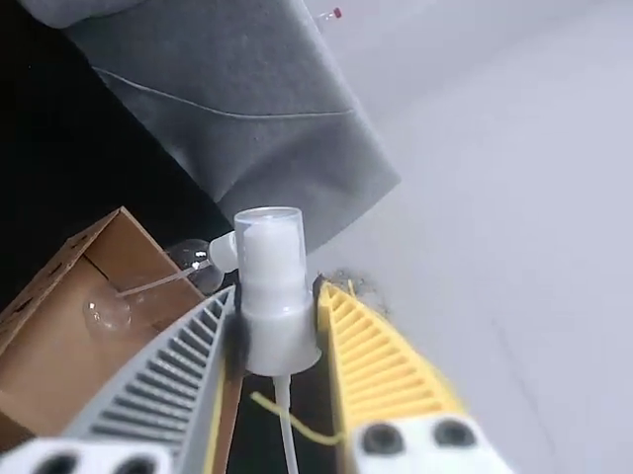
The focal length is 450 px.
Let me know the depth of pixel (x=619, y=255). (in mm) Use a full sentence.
Measured from the camera, pixel (x=619, y=255) is 971 millimetres away.
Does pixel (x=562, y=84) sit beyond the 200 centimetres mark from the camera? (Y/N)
N
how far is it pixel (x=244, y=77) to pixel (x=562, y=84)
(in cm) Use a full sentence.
The distance of pixel (x=244, y=77) from pixel (x=562, y=84) is about 119.7 centimetres.
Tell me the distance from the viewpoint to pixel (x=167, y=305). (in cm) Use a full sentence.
The distance from the camera to pixel (x=167, y=305) is 32.9 centimetres.
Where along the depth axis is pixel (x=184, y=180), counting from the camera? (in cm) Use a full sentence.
The range from the camera to pixel (x=184, y=180) is 52.5 centimetres.
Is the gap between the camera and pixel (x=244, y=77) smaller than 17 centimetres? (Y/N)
N
